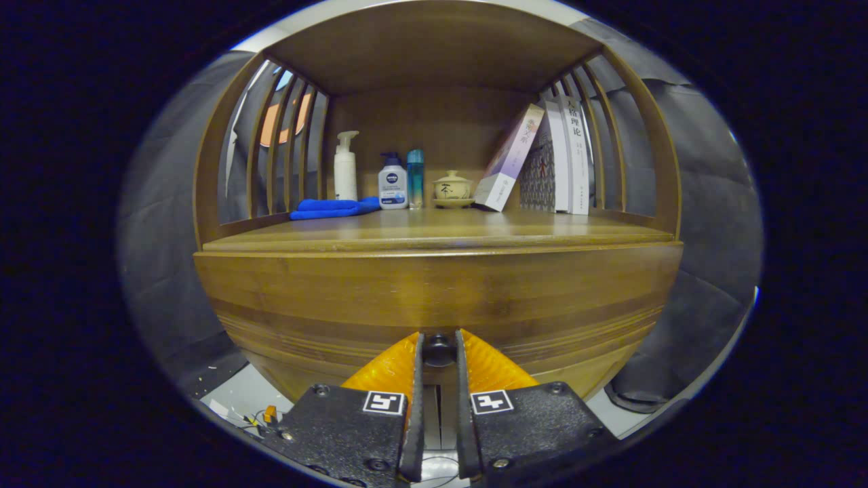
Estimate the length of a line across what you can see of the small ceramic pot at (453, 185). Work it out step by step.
True size ≈ 7.2 cm
Opposite edges: (433, 185), (470, 185)
Size in pixels = 470 − 433 = 37 px
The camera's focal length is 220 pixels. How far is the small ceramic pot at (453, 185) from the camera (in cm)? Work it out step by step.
Depth = focal length × true size / size in pixels = 220 × 7.2 / 37 = 42.8 cm
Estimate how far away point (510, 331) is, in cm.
15.8
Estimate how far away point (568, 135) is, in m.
0.285
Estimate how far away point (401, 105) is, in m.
0.415
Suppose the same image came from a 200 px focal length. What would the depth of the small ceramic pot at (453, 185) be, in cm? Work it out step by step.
Depth = focal length × true size / size in pixels = 200 × 7.2 / 37 = 38.9 cm
